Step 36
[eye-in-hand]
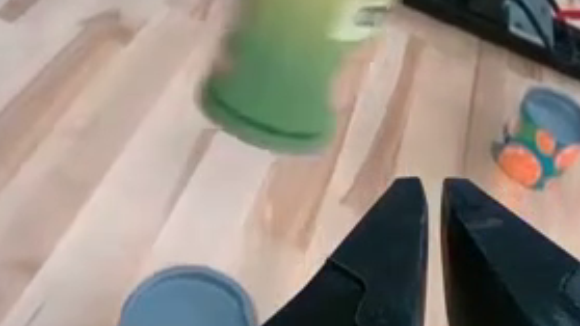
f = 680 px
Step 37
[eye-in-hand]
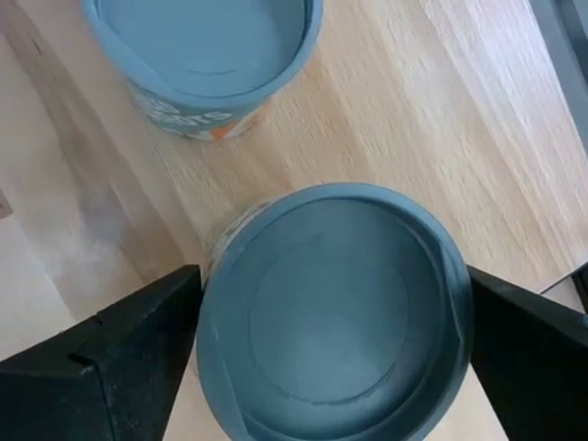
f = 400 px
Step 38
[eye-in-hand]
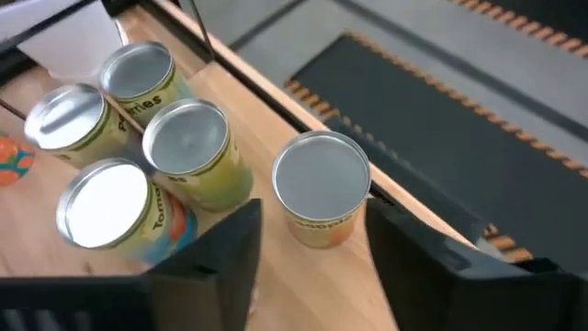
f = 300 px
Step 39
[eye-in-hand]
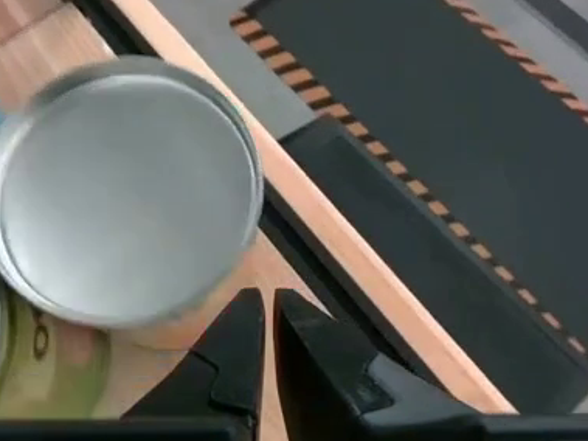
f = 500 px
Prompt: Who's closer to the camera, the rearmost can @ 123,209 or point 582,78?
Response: The rearmost can @ 123,209.

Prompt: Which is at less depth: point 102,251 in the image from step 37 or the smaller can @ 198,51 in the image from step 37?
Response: The smaller can @ 198,51 in the image from step 37.

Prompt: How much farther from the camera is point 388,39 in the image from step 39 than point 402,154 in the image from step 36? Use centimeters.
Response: 67.0 cm.

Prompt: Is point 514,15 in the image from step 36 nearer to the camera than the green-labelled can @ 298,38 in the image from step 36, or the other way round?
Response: The green-labelled can @ 298,38 in the image from step 36.

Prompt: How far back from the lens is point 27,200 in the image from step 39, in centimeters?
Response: 11.2 cm.

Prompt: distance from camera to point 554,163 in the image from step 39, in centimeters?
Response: 114.0 cm.

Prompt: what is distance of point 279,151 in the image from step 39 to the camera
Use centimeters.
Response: 26.8 cm.

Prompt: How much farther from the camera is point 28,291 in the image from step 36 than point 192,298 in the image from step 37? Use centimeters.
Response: 27.8 cm.

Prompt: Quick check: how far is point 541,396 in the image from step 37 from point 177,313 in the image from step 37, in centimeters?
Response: 7.4 cm.

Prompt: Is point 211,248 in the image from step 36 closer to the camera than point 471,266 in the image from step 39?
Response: Yes.

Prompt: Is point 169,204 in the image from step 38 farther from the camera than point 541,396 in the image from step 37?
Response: Yes.

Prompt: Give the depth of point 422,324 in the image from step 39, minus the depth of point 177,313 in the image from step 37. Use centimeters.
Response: 15.7 cm.

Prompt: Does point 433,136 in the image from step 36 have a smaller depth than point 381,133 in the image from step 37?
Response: No.

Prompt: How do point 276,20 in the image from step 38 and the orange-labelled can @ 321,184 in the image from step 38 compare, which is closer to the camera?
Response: The orange-labelled can @ 321,184 in the image from step 38.

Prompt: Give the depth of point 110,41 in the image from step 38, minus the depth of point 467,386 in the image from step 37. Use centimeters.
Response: 19.1 cm.

